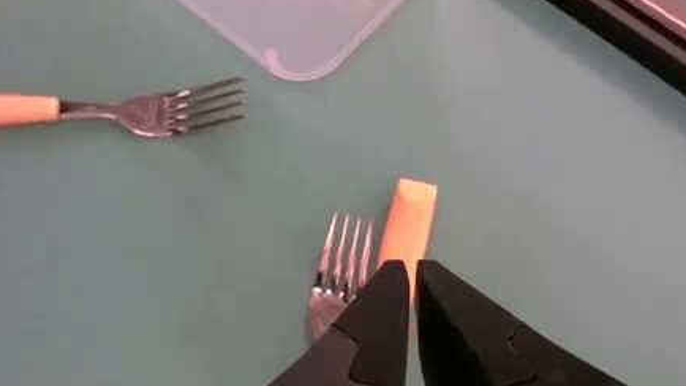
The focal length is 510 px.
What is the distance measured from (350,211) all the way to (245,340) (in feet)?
0.237

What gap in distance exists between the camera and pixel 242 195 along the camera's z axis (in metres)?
0.241

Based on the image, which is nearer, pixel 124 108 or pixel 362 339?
pixel 362 339

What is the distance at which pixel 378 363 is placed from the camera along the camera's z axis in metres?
0.064

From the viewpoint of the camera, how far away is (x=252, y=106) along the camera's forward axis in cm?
25.6

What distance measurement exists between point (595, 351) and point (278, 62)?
0.200 meters

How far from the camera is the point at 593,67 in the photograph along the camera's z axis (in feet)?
0.851

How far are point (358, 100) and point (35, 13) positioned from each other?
176 mm

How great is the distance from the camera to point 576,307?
21.9 cm

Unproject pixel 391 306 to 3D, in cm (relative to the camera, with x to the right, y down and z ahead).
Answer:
(0.8, 1.8, 8.2)

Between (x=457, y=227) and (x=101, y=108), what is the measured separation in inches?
7.04

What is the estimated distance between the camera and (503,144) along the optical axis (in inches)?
9.70

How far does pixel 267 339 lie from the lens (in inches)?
8.62

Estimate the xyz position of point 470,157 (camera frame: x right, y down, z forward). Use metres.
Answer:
(0.061, -0.017, 0.245)

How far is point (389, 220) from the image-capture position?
8.83 inches

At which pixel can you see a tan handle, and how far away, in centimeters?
[407, 228], 22.1 centimeters

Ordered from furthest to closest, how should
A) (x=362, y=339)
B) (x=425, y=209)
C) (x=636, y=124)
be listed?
1. (x=636, y=124)
2. (x=425, y=209)
3. (x=362, y=339)

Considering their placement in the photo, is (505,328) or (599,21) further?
(599,21)
